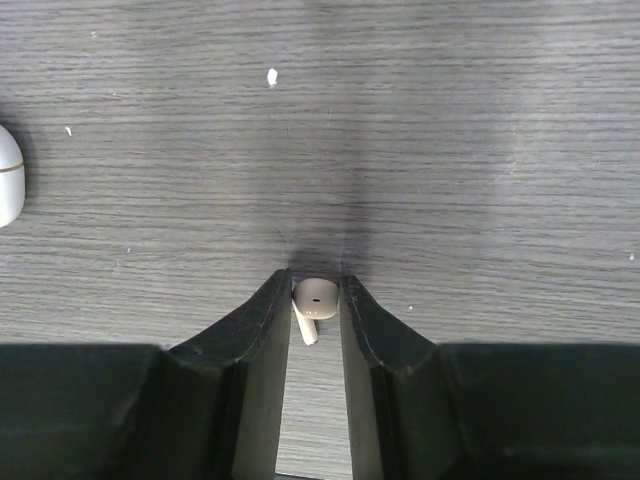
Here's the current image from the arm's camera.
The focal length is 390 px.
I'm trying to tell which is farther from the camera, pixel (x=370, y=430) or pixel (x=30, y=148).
Pixel (x=30, y=148)
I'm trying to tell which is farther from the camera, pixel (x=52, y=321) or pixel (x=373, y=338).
Pixel (x=52, y=321)
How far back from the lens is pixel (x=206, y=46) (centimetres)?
12.5 centimeters
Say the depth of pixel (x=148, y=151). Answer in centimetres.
14.2 centimeters
